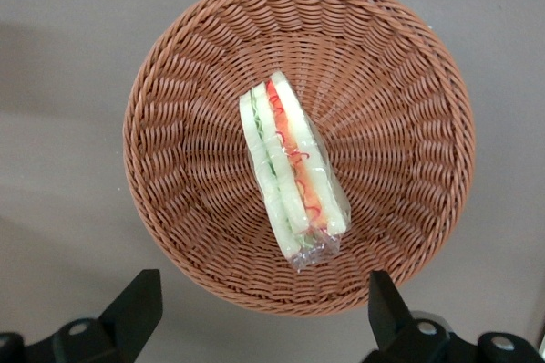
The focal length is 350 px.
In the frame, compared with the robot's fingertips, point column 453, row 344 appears lower.
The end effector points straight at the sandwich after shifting 12 mm right and 32 mm up.
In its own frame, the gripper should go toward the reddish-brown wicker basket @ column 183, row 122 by 92 mm left and 61 mm up.
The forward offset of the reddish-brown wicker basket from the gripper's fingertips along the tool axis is 185 mm.
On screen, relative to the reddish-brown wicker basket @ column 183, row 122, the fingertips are lower.
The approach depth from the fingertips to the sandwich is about 88 mm.
